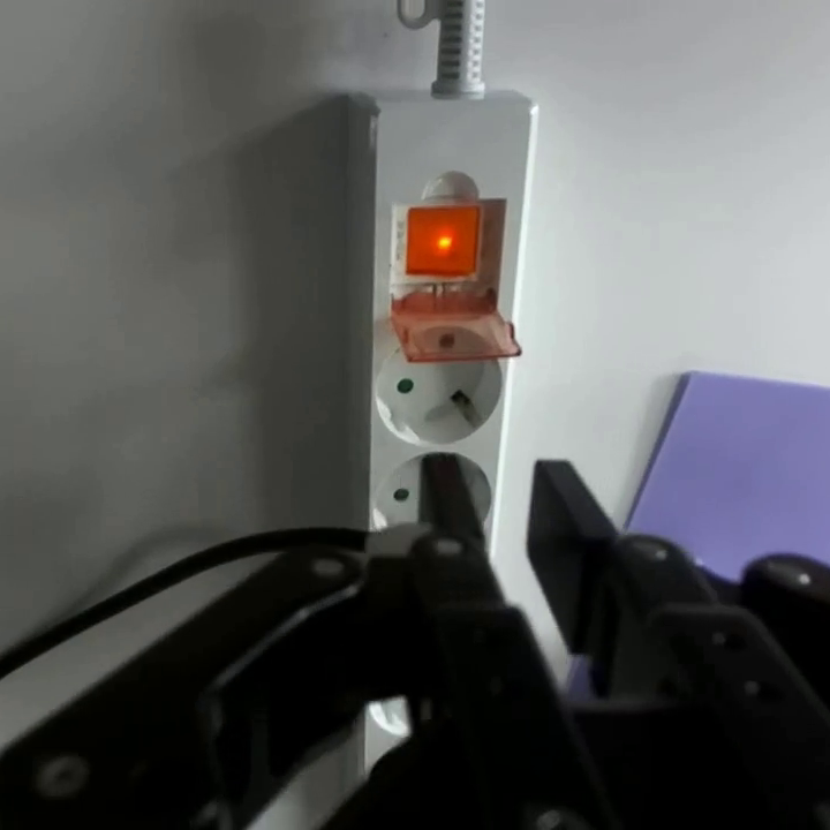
Input: Looking at the square orange switch at (445, 223), how wide is it (centimeters)? Digits only.
Output: 2.2
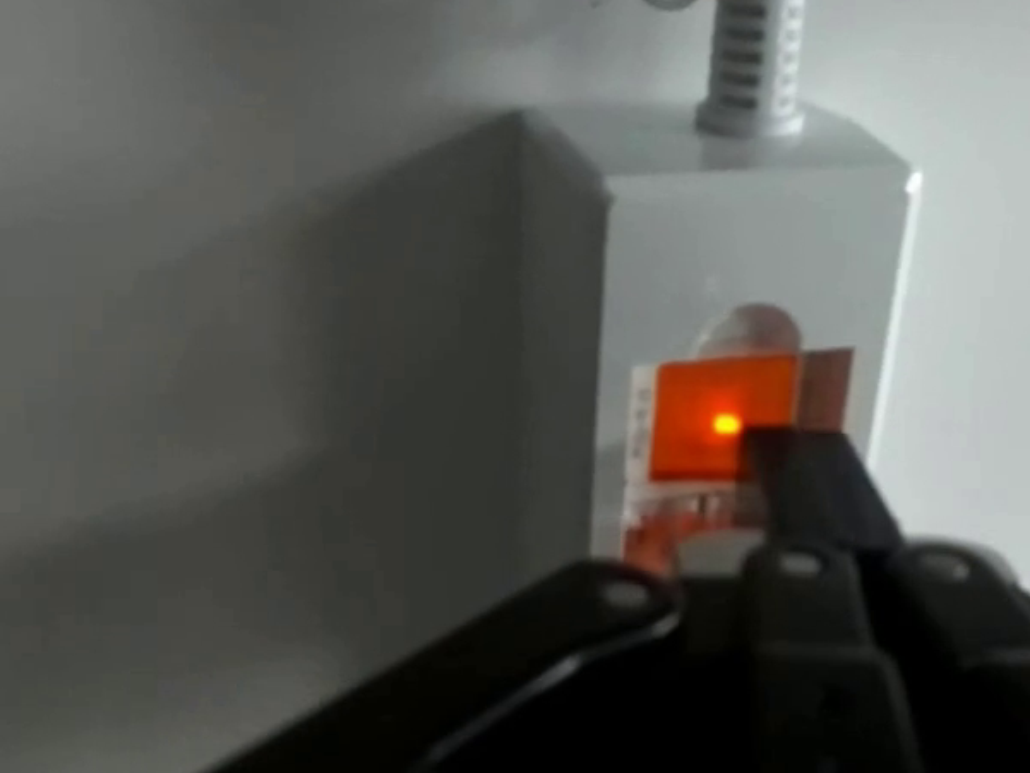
Input: Looking at the glowing orange switch at (732, 393), how wide is it (centimeters)? Digits only.
Output: 2.2
